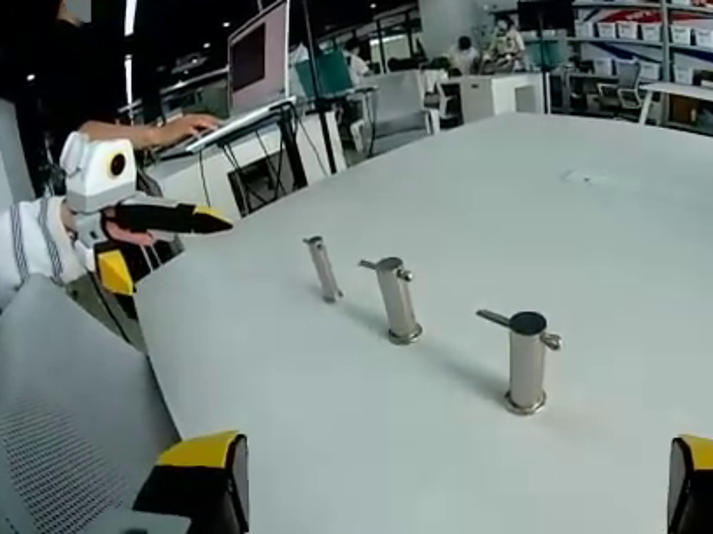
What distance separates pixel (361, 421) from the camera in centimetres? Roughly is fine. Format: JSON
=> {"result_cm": 22}
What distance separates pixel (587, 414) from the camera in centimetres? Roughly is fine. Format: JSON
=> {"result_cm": 17}
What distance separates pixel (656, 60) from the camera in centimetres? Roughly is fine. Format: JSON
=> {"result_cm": 309}
